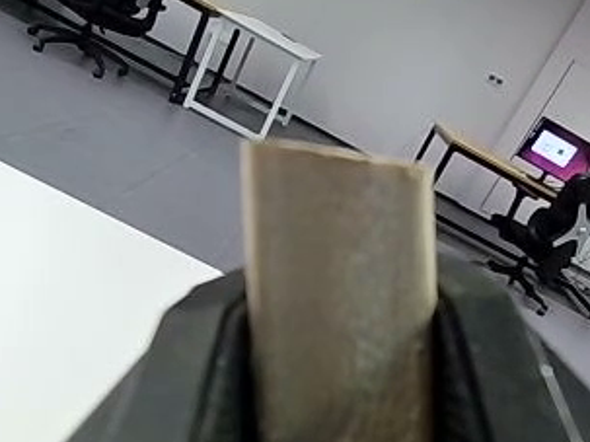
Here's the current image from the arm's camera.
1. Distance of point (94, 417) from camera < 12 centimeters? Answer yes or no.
yes
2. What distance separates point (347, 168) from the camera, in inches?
2.7 inches
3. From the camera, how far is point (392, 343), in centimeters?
6.9 centimeters
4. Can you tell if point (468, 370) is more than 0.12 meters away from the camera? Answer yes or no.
no
